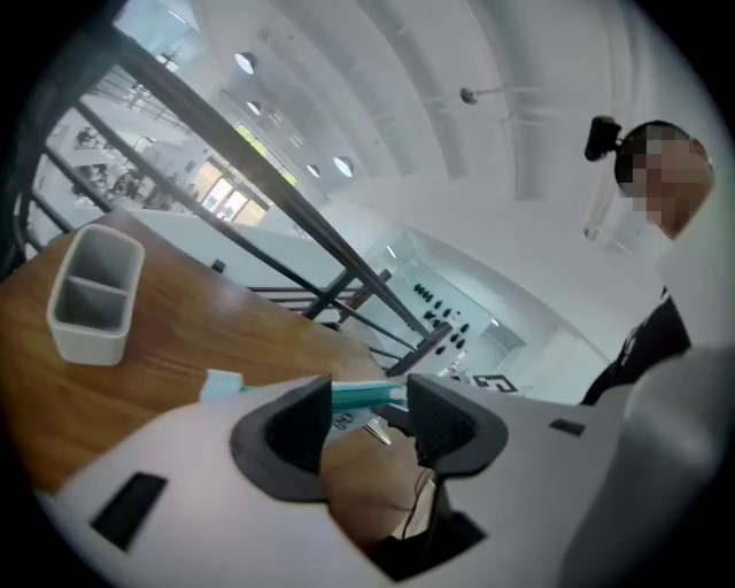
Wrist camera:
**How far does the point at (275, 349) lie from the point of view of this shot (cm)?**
34.8 cm from the camera.

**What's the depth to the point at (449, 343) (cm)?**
Roughly 358.3 cm.

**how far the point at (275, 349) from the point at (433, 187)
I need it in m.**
Looks like 4.080 m.

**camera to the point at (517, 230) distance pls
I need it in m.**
Roughly 1.909 m.

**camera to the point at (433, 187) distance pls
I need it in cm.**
The depth is 325.7 cm.

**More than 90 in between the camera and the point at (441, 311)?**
yes

